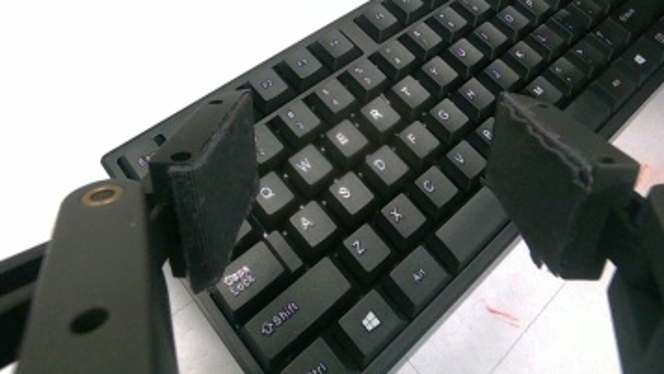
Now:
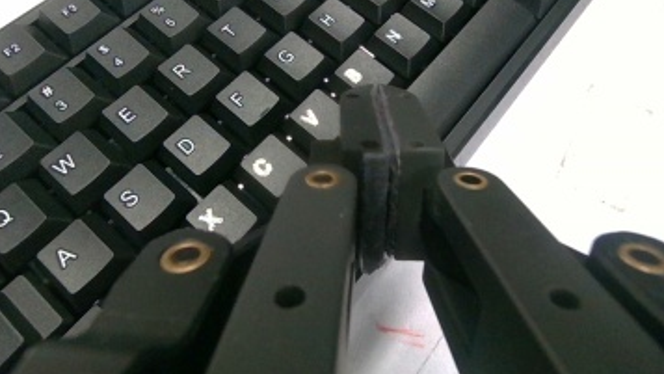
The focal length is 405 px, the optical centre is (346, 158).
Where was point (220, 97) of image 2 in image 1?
[401, 136]
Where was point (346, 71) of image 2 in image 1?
[483, 131]
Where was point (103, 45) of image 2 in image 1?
[324, 89]
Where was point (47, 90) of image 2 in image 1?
[290, 113]
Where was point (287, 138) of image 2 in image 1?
[441, 170]
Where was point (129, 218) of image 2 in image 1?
[345, 205]
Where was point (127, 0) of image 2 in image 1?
[338, 61]
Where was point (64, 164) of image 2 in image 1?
[303, 164]
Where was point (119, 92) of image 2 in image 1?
[336, 122]
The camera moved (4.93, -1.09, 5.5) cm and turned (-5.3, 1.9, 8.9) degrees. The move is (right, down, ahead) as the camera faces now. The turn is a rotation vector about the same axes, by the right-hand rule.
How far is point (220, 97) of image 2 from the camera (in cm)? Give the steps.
Match in image 1: (401, 136)
Lens distortion: small
With the camera's turn undone = (401, 136) rotated by (5.3, -1.9, -8.9) degrees = (381, 91)
Shift in x = 381 - 220 = 161 px
Pixels from centre = 381 - 346 = 35 px
Depth = (focal length * move right - pixels from centre * move ahead) / shift = (405 * 4.93 - 35 * 5.5) / 161 = (1996.65 - 192.5) / 161 = 1804.15 / 161 = 11.2 cm
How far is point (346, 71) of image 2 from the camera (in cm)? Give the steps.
Match in image 1: (483, 131)
Lens distortion: small
With the camera's turn undone = (483, 131) rotated by (5.3, -1.9, -8.9) degrees = (461, 74)
Shift in x = 461 - 346 = 115 px
Pixels from centre = 461 - 346 = 115 px
Depth = (focal length * move right - pixels from centre * move ahead) / shift = (405 * 4.93 - 115 * 5.5) / 115 = (1996.65 - 632.5) / 115 = 1364.15 / 115 = 11.9 cm
